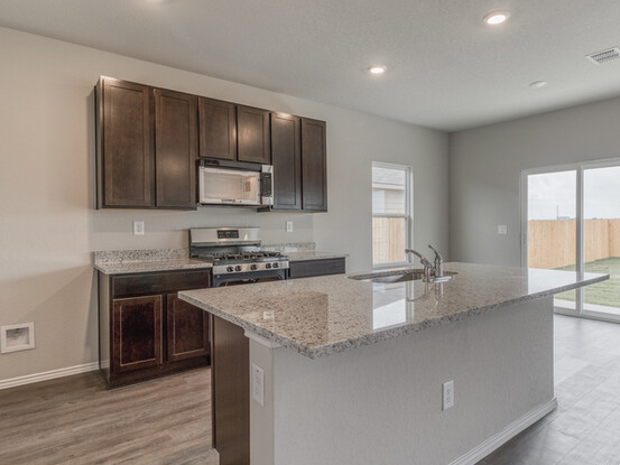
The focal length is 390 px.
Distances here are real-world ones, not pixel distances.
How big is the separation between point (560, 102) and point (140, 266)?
492 cm

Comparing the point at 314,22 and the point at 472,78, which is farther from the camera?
the point at 472,78

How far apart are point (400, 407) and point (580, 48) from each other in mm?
3319

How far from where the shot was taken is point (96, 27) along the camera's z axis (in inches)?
115

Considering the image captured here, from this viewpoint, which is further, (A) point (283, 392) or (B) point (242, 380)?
(B) point (242, 380)

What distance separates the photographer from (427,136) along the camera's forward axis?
5911 mm

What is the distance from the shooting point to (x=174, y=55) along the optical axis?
336cm

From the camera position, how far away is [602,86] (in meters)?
3.98

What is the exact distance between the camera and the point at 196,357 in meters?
3.19

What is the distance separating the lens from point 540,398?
225 centimetres

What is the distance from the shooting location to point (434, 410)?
166 centimetres

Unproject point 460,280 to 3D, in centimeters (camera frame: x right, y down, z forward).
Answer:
(81, 26, 205)

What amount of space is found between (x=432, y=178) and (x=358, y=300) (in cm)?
491

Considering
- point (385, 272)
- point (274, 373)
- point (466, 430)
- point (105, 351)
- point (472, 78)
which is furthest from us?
point (472, 78)

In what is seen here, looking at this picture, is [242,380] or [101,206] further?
[101,206]

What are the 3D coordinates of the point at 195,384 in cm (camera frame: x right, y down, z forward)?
(-84, 113, 290)

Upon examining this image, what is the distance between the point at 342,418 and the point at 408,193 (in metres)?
4.74

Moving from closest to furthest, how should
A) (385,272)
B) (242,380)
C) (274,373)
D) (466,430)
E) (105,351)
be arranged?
(274,373), (242,380), (466,430), (385,272), (105,351)

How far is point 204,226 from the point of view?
12.5ft

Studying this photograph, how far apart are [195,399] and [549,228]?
4.80 m

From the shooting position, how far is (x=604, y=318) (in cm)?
446

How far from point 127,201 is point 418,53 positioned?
270 cm

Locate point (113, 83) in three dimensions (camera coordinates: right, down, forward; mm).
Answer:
(-1518, -1158, 3074)
